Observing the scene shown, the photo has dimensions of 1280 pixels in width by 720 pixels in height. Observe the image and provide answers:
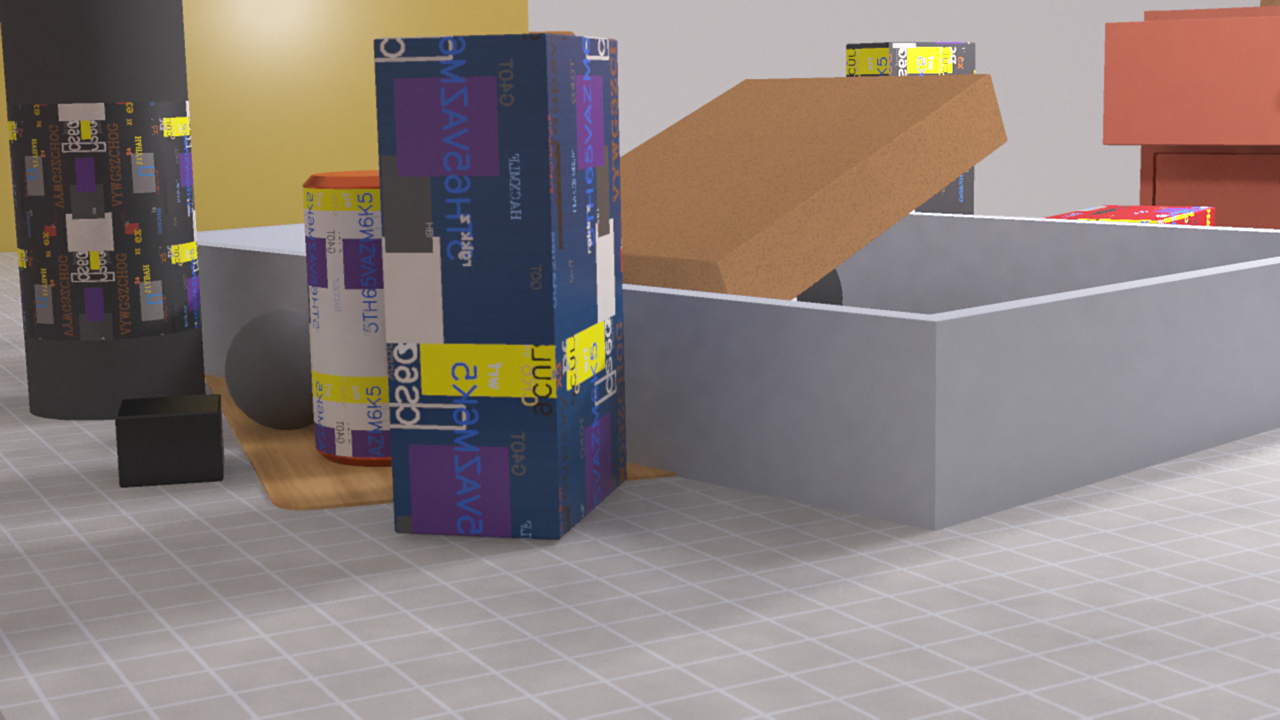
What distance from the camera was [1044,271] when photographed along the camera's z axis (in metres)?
1.031

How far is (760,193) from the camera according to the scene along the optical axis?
818 millimetres

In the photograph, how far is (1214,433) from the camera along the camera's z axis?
74.9cm

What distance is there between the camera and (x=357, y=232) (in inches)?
28.27

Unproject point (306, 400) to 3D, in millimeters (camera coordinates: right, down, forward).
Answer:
(-152, 19, 799)

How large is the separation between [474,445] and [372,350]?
0.129m

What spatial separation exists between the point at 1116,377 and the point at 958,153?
198 millimetres

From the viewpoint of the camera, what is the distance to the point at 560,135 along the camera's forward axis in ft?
1.976

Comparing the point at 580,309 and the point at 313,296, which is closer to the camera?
the point at 580,309

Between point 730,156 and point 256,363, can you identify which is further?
point 730,156

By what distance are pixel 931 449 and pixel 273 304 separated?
436 mm

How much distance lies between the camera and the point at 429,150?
0.600 meters

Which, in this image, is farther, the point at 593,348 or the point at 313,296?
the point at 313,296

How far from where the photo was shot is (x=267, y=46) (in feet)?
6.330

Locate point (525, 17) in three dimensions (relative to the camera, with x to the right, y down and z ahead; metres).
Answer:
(-0.136, -0.406, 2.074)

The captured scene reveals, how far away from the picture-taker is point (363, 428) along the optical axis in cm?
73.1

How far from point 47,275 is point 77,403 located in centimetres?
6.4
